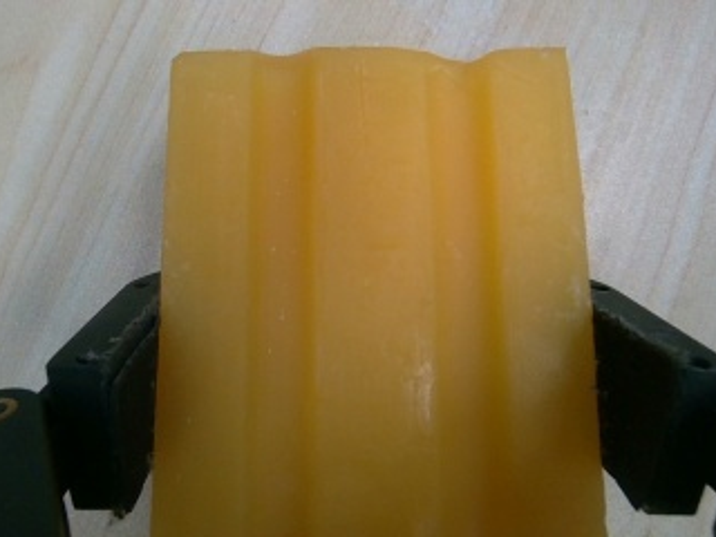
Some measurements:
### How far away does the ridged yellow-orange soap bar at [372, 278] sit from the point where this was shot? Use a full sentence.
The image puts the ridged yellow-orange soap bar at [372, 278] at a depth of 82 millimeters.

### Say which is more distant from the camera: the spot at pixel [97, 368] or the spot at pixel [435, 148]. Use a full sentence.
In terms of distance to the camera, between the spot at pixel [97, 368] and the spot at pixel [435, 148] the larger belongs to the spot at pixel [435, 148].

